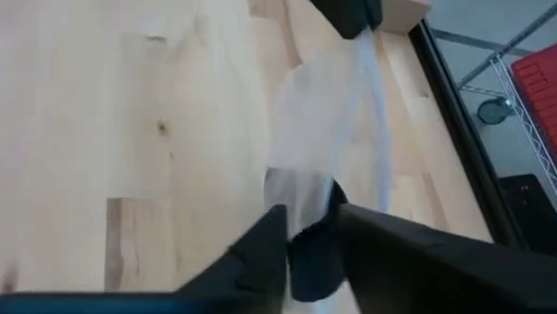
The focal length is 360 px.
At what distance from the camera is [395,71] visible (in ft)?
1.41

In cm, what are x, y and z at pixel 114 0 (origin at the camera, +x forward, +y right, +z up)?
(32.3, -15.1, 14.4)

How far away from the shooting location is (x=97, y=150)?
0.843ft

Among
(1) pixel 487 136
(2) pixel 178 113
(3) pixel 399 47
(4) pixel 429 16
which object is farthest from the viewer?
(4) pixel 429 16

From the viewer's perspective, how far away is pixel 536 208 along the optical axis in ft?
2.10

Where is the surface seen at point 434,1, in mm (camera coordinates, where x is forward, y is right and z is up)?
(2057, 910, 908)

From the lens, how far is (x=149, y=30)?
1.059 feet

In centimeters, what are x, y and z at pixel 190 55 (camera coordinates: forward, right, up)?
(32.6, -8.1, 9.4)

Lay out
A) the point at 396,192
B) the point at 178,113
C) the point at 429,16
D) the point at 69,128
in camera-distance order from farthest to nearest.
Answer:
1. the point at 429,16
2. the point at 396,192
3. the point at 178,113
4. the point at 69,128

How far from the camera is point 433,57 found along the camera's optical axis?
443 millimetres

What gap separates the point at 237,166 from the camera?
11.51 inches

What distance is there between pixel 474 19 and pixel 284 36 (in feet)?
7.34

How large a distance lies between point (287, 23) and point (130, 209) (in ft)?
0.86

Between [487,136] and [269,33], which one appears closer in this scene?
[269,33]

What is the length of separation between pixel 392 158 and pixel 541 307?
33.8 cm

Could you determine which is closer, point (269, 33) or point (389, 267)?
point (389, 267)

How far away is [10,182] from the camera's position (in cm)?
22.7

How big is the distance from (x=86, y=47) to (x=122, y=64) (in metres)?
0.03

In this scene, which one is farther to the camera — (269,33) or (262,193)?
(269,33)

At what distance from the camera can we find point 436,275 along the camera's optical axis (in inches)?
2.26

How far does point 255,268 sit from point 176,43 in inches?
11.98

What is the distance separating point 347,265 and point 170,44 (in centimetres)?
28.8

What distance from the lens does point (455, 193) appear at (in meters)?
0.37
